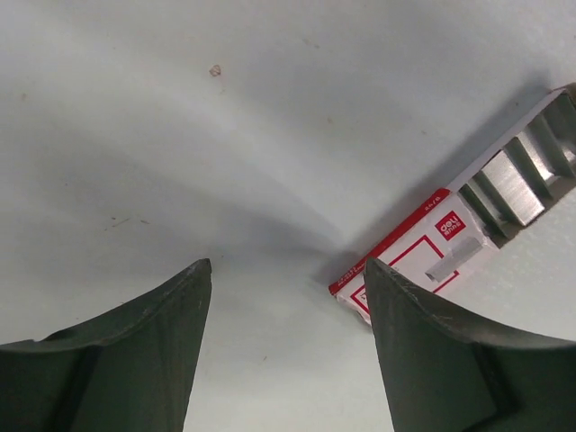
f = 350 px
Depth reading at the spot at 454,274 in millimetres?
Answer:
166 millimetres.
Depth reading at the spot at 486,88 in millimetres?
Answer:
149 millimetres.
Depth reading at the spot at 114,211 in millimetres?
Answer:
139 millimetres.
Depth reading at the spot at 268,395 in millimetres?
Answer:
188 millimetres.
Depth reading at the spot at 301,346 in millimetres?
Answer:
180 millimetres.
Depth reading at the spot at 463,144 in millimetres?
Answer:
155 millimetres.
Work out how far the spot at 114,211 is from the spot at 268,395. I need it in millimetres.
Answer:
124 millimetres.
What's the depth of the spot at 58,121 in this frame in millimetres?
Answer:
124 millimetres.
